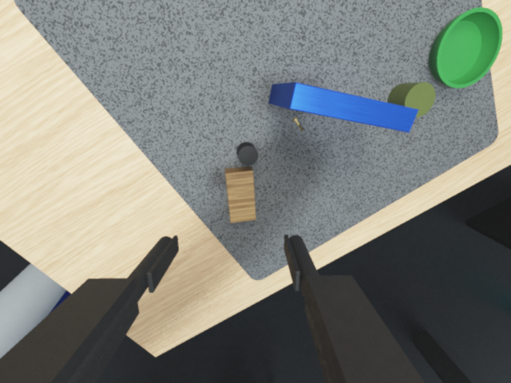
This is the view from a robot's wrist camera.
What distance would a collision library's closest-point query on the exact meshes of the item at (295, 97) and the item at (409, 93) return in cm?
3.0
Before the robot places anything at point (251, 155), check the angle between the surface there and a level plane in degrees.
0
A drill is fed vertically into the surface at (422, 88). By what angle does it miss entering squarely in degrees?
0
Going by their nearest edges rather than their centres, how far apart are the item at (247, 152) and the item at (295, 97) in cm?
4.8
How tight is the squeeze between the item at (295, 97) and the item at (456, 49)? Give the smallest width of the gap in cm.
7.9
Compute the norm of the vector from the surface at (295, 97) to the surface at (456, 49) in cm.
23.2
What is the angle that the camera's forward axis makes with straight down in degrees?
24
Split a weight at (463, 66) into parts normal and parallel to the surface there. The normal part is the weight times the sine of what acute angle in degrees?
90
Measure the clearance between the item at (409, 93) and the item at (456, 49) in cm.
1.8
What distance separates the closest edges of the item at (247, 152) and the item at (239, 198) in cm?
0.7
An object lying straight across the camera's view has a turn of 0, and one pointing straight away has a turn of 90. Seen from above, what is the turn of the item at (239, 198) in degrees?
87
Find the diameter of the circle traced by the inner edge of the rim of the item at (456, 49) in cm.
6.8
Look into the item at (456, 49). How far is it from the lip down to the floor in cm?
1.5
